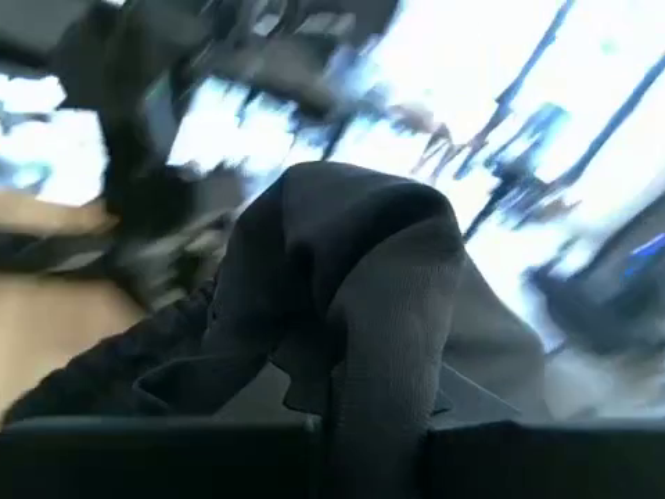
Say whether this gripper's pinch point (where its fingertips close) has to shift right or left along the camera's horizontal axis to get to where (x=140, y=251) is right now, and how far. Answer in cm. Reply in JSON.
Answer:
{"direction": "left", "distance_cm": 13.7}

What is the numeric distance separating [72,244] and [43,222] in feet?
0.215

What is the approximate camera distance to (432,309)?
0.084 meters

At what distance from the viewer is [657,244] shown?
7.009 ft

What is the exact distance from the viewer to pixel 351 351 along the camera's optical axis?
76 mm

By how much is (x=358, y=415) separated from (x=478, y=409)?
17mm

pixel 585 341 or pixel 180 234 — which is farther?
pixel 585 341

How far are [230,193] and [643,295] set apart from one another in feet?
7.831

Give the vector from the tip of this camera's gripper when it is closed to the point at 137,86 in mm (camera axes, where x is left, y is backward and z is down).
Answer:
(120, -151, -117)

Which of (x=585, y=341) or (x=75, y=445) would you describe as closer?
(x=75, y=445)

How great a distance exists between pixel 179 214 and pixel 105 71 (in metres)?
0.102

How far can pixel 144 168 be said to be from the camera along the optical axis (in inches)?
12.23

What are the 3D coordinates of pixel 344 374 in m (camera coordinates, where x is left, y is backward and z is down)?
(-0.002, -0.074, 0.021)

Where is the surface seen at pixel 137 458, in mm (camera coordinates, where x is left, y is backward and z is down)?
(15, -33, 16)

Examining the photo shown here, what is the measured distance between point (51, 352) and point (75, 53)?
32.5cm

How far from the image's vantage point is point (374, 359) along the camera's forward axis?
0.076 meters

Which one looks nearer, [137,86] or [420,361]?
[420,361]

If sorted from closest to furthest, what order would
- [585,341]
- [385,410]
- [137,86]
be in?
[385,410]
[137,86]
[585,341]

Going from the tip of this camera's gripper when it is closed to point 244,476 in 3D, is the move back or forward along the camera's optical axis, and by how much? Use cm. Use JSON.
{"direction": "back", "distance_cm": 7.5}

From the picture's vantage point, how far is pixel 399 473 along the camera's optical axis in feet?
0.209

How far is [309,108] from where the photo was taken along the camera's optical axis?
1002 millimetres

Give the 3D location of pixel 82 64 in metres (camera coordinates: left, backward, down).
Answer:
(0.148, -0.252, -0.109)

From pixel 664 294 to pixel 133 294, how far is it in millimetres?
2431

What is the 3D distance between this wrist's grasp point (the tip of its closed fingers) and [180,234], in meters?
0.244

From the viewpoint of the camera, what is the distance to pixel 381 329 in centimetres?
7.9

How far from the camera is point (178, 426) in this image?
3.4 centimetres

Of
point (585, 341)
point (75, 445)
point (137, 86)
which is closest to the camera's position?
point (75, 445)
